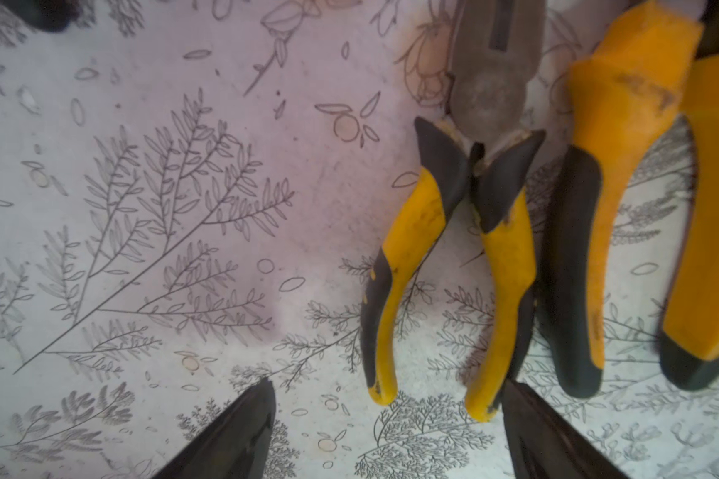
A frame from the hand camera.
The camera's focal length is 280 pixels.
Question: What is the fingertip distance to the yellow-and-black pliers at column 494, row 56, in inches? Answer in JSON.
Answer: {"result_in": 3.9}

